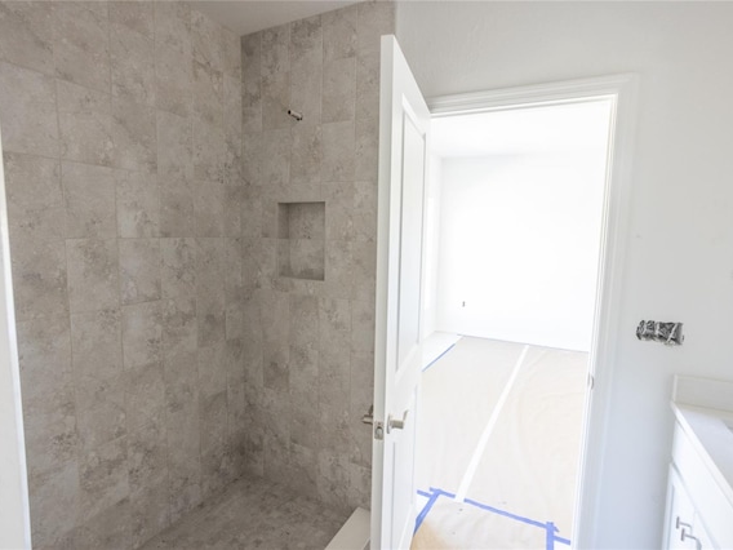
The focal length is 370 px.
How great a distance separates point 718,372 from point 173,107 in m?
2.56

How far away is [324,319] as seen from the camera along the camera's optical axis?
2.01 meters

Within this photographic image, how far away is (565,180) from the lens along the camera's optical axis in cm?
497

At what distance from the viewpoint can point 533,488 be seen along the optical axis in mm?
2303

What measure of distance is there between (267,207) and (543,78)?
1492mm

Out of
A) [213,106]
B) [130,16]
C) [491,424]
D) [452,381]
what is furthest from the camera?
[452,381]

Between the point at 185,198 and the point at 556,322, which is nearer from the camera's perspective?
the point at 185,198

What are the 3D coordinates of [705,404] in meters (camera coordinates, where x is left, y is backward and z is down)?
(-1.26, -1.37, 0.48)

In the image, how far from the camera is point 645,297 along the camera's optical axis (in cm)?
143

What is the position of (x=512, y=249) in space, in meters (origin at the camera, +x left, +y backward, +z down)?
(-2.13, -5.36, -0.37)

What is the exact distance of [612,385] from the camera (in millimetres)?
1496

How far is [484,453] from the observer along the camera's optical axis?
8.76 feet

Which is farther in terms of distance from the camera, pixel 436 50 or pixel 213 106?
pixel 213 106

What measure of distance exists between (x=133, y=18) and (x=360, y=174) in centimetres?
118

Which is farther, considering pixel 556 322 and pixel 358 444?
pixel 556 322

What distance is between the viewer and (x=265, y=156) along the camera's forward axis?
209cm

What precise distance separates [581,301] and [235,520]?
4.82 m

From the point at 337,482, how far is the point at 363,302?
103cm

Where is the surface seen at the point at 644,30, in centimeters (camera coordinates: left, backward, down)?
(-101, -134, -89)

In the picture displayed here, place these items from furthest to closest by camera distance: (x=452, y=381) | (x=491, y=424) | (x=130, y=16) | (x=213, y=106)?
(x=452, y=381) → (x=491, y=424) → (x=213, y=106) → (x=130, y=16)

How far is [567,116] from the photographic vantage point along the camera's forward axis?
3.34 meters

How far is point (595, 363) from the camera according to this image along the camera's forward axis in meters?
1.52

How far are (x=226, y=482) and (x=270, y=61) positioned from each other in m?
2.45
